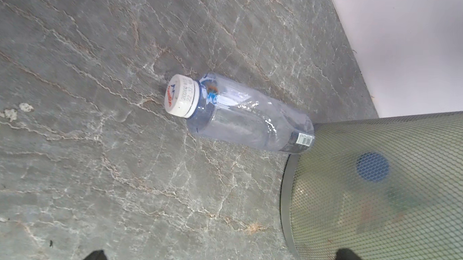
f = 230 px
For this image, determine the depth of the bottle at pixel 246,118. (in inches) About 8.2 inches.
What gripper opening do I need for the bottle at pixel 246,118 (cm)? About 5.1 centimeters.
